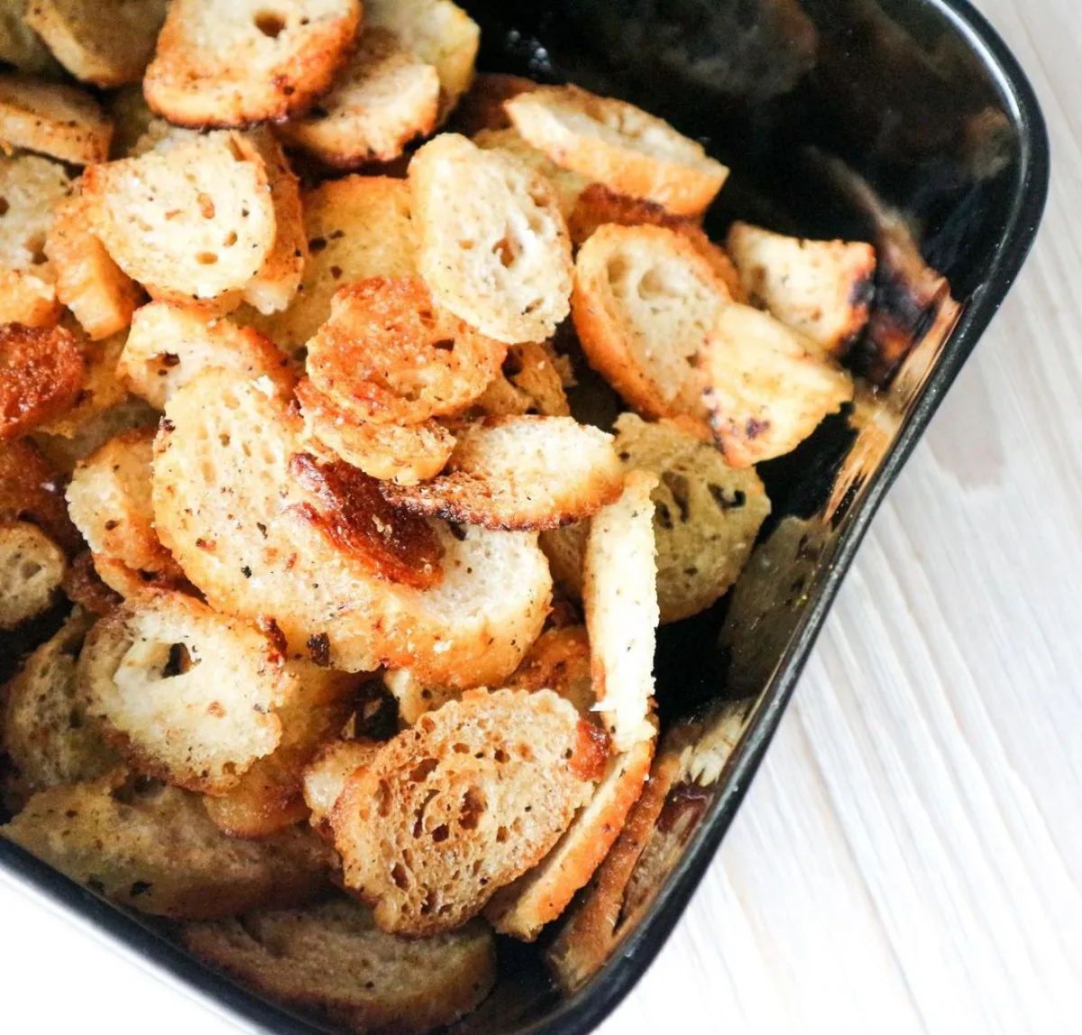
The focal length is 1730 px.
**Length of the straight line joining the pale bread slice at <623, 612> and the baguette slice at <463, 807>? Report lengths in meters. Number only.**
0.048

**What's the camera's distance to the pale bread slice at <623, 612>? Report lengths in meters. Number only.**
0.328

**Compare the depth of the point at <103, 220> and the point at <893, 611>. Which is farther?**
point at <893, 611>

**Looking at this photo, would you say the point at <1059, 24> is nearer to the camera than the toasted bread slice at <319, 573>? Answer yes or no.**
No

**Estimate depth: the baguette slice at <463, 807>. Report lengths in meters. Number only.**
0.329

